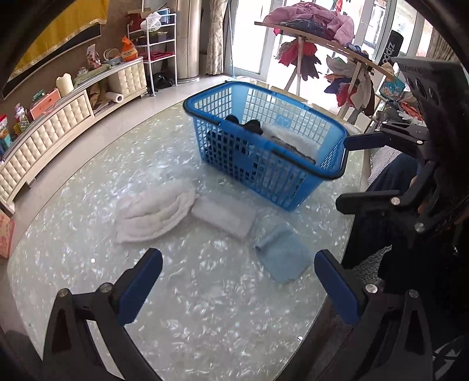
1. If this photo were flipped vertically, which side would the fluffy white cloth at (x=155, y=214) be on, right or left?
left
2. From the camera's own point of view, is the fluffy white cloth at (x=155, y=214) toward its right or left?
left
